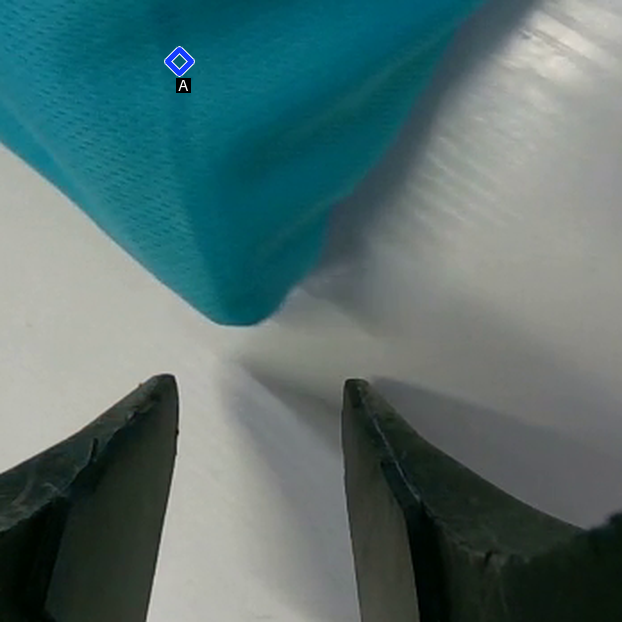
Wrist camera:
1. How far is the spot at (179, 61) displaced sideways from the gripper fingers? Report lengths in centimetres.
0.8 centimetres to the left
